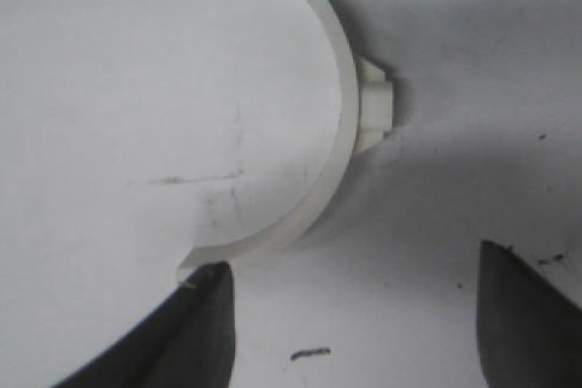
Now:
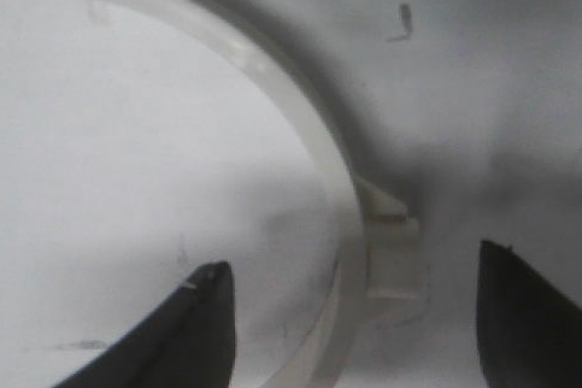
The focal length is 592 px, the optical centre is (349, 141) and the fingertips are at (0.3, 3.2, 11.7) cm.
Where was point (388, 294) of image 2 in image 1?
[373, 131]
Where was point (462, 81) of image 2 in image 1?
out of view
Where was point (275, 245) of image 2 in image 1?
[301, 109]
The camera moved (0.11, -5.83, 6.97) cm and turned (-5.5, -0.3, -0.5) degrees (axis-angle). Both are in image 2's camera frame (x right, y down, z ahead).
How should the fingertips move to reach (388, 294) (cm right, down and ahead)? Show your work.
Same point in image 1: (373, 131)
Lens distortion: small
With the camera's turn undone = (373, 131) rotated by (5.5, 0.3, 0.5) degrees = (377, 74)
Disparity in y = 74 − 294 = -220 px
Pixels from centre = 74 − 141 = -67 px
Depth = (focal length × move down − pixels from centre × move ahead) ÷ disparity = (592 × (-5.83) − (-67) × 6.97) ÷ (-220) = (-3451.36 − (-466.99)) ÷ (-220) = -2984.37 ÷ (-220) = 13.6 cm
Right of the camera = (x − centre x) × depth ÷ focal length = (388 − 349) × 13.6 ÷ 592 = 0.9 cm
Down from the camera = (y − centre y) × depth ÷ focal length = (294 − 141) × 13.6 ÷ 592 = 3.5 cm
From the fingertips = (right, down, depth) − fingertips = (0.9, 3.5, 13.6) − (0.3, 3.2, 11.7) = (0.6, 0.3, 1.9) cm
Would the fingertips close on that exact spot? no
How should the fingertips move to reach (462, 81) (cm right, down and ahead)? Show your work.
Same point in image 1: out of view, so can't triangulate
Estimated depth ≈ 13.7 cm
Right of the camera = (x − centre x) × depth ÷ focal length = (462 − 349) × 13.7 ÷ 592 = 2.6 cm
Down from the camera = (y − centre y) × depth ÷ focal length = (81 − 141) × 13.7 ÷ 592 = -1.4 cm
From the fingertips = (right, down, depth) − fingertips = (2.6, -1.4, 13.7) − (0.3, 3.2, 11.7) = (2.3, -4.6, 2.0) cm
Would the fingertips close on that exact spot? no
